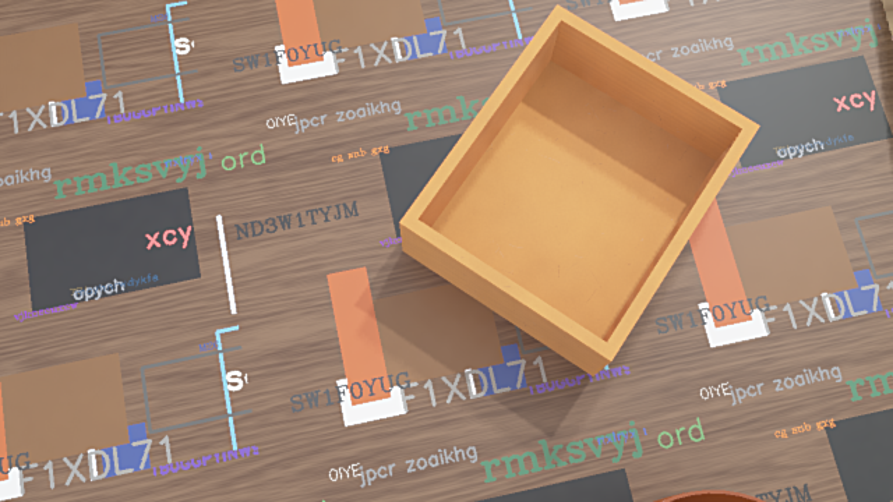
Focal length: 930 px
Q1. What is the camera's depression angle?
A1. around 75 degrees

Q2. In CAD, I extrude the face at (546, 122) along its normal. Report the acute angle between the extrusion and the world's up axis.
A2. around 0 degrees

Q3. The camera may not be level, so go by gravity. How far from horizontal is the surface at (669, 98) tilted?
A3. around 90 degrees

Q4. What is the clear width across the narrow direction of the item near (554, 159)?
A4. around 0.09 m

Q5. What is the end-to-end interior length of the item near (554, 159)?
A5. around 0.11 m

